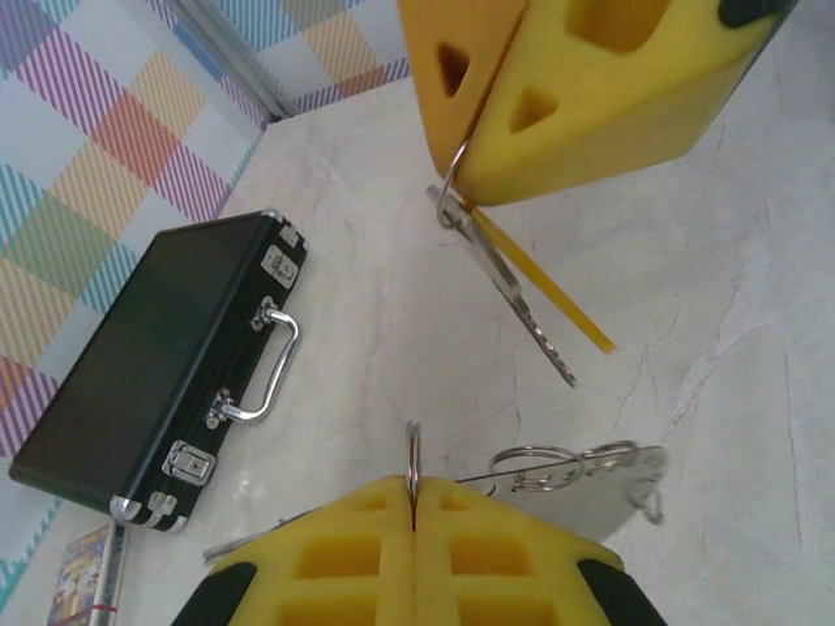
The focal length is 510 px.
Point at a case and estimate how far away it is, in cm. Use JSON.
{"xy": [125, 440], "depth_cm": 40.8}
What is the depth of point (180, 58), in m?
0.715
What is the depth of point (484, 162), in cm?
6.8
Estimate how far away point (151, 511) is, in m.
0.384
